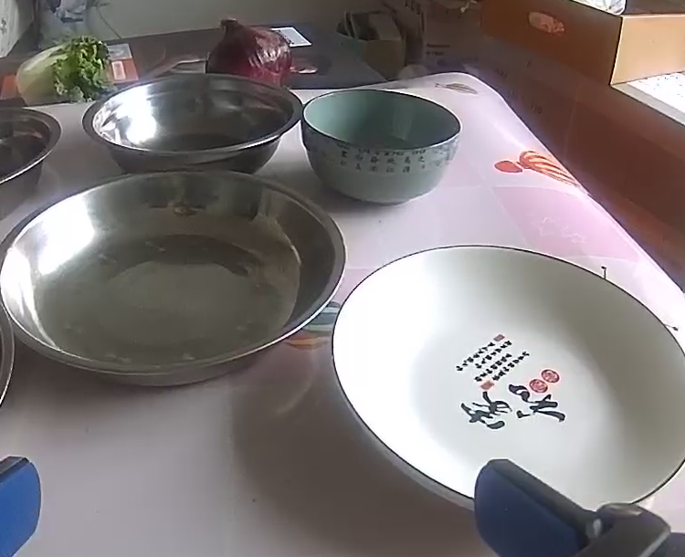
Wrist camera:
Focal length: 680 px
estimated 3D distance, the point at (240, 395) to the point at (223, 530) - 78mm
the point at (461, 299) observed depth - 374mm
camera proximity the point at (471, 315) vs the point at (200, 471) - the point at (200, 471)
